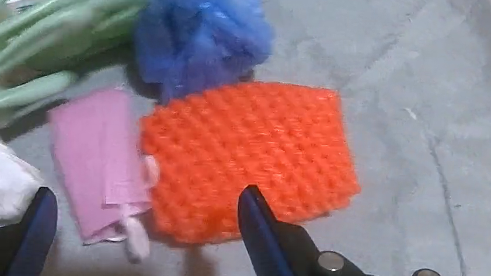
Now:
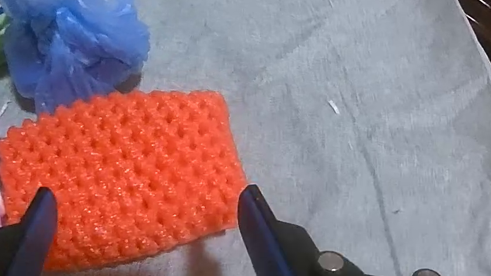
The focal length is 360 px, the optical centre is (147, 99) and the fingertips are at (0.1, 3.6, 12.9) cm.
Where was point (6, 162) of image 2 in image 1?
[153, 137]
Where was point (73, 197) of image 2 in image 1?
[229, 171]
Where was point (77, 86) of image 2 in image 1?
[211, 75]
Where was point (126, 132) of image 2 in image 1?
[271, 118]
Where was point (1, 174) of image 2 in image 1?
[147, 148]
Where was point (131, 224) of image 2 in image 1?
[278, 197]
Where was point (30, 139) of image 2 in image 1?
[182, 117]
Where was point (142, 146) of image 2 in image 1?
[283, 130]
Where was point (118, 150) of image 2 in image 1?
[266, 133]
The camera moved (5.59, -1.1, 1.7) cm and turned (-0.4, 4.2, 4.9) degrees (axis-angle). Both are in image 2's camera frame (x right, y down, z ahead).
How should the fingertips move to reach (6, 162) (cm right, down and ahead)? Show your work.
Match in image 1: (153, 137)
Lens distortion: too large to triangulate
Depth by eye ~ 15.2 cm
Right of the camera ~ -6.4 cm
Down from the camera ~ 2.9 cm
From the fingertips = (right, down, depth) - fingertips = (-6.4, 2.9, 15.2) - (0.1, 3.6, 12.9) = (-6.5, -0.7, 2.3) cm
Would closing now pinch that exact spot? no
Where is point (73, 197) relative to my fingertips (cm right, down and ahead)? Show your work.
Match in image 1: (229, 171)
Lens distortion: small
With the camera's turn undone = (229, 171) rotated by (0.4, -4.2, -4.9) degrees = (207, 161)
Disparity in x = 207 - 73 = 134 px
Pixels from centre = 207 - 147 = 60 px
Depth = (focal length * move right - pixels from centre * move ahead) / disparity = (360 * 5.59 - 60 * 1.7) / 134 = (2012.4 - 102) / 134 = 1910.4 / 134 = 14.3 cm
Right of the camera ~ -3.1 cm
Down from the camera ~ 4.1 cm
From the fingertips = (right, down, depth) - fingertips = (-3.1, 4.1, 14.3) - (0.1, 3.6, 12.9) = (-3.2, 0.5, 1.4) cm
Would closing now pinch that exact spot? maybe
